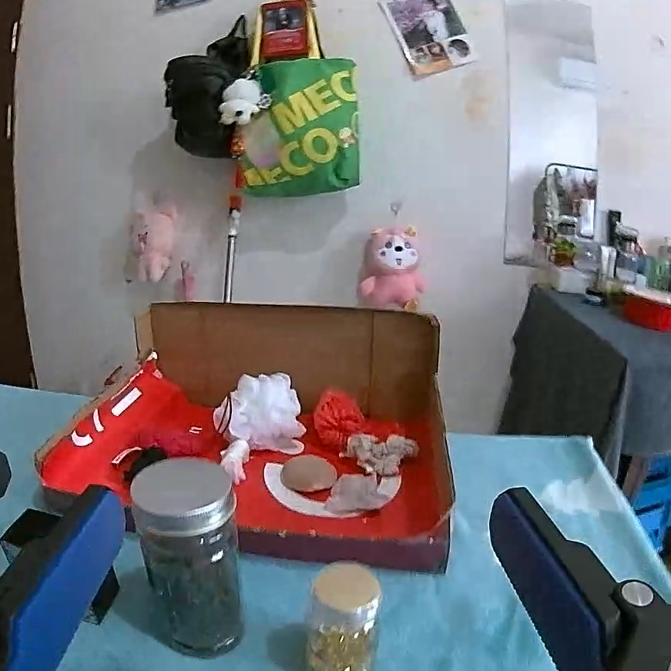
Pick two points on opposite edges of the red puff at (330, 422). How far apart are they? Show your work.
Actual size ≈ 5.6 cm
Edges: (317, 435), (354, 401)
Apparent size = √((354 - 317)² + (435 - 401)²) = 50 px
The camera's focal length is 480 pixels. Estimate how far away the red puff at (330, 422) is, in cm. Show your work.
Distance = focal length · actual size / apparent size = 480 · 5.6 / 50 = 53.8 cm
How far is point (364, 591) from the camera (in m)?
0.232
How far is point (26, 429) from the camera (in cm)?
55.0
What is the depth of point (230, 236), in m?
1.402
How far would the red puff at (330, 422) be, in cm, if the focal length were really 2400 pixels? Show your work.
Distance = focal length · actual size / apparent size = 2400 · 5.6 / 50 = 268.8 cm
